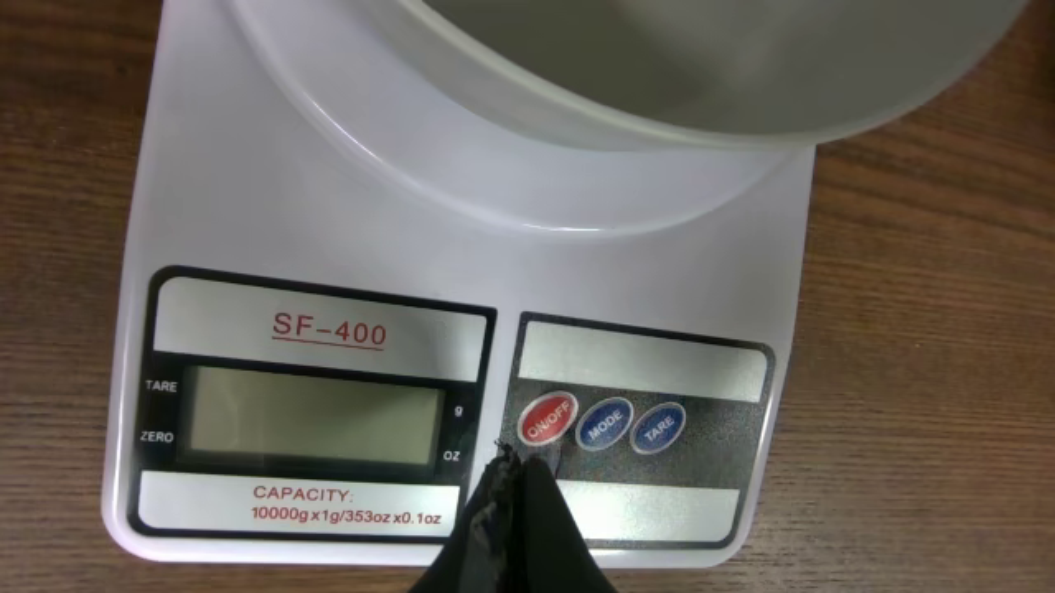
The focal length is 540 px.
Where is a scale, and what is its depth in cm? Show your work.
Pixel: (426, 287)
Edge pixels: (123, 265), (790, 344)
Span in the image = sqrt((790 - 123)**2 + (344 - 265)**2) = 672 px
Real span ~ 15.3 cm
Distance = focal length * real span / span in the image = 540 * 15.3 / 672 = 12.3 cm
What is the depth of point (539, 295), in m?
0.122
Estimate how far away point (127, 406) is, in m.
0.105
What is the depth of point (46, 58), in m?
0.118
